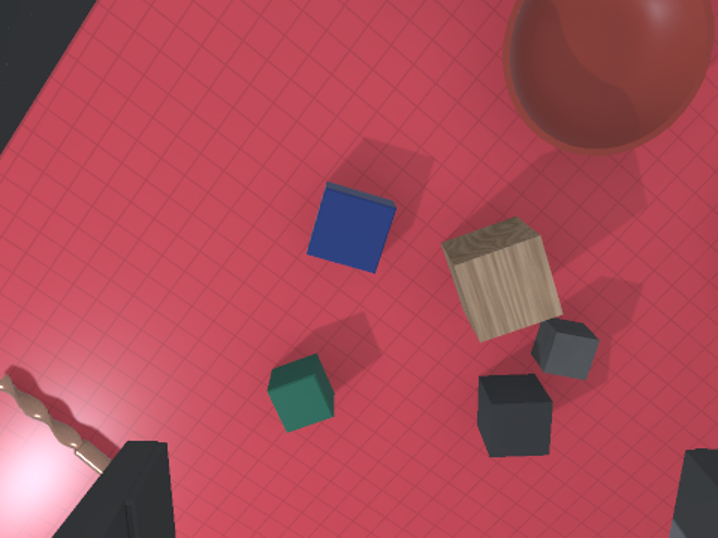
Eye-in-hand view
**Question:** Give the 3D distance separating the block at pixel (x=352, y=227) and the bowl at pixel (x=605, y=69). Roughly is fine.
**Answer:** ~5in

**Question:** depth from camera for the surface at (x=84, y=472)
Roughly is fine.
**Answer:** ~13in

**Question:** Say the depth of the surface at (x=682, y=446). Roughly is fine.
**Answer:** ~14in

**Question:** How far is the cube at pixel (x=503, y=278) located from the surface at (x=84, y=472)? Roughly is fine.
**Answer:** ~10in

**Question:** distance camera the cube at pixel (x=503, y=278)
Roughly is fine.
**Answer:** ~11in

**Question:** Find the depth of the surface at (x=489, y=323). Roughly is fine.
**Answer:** ~11in

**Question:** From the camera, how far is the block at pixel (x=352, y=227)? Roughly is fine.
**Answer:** ~11in

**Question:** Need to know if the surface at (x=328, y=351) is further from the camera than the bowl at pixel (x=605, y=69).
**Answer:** Yes

